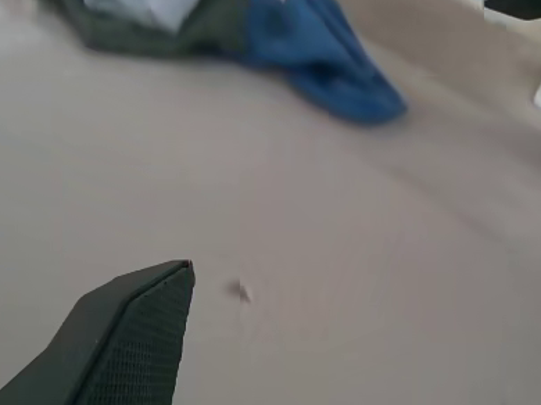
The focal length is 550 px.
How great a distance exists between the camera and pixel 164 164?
0.27 metres

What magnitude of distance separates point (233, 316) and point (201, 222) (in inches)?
2.01

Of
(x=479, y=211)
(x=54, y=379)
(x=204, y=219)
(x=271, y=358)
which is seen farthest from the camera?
(x=479, y=211)

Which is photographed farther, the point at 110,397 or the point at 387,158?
the point at 387,158

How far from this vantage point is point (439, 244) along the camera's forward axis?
27.1 cm

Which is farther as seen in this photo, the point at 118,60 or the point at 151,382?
the point at 118,60

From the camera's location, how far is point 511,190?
0.33 m

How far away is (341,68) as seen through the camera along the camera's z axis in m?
0.34

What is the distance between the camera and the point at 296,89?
1.162ft

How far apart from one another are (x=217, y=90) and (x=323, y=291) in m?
0.15

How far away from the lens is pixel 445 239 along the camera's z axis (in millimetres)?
275

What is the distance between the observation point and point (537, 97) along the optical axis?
451 millimetres

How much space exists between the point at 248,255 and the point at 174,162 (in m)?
0.07

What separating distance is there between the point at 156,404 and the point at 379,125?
11.47 inches

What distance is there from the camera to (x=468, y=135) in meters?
0.37

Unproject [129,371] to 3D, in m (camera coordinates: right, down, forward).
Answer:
(-0.019, 0.023, 0.074)

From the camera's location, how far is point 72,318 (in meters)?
0.08

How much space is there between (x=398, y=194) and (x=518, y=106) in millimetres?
208

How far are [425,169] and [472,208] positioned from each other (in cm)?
3.7

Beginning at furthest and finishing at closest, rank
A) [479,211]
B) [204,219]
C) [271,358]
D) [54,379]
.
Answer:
[479,211] → [204,219] → [271,358] → [54,379]

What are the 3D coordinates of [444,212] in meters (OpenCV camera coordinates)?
(0.096, 0.006, 0.294)

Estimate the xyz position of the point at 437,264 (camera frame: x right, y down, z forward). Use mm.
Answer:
(81, 30, 257)

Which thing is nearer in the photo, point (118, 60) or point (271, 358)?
point (271, 358)
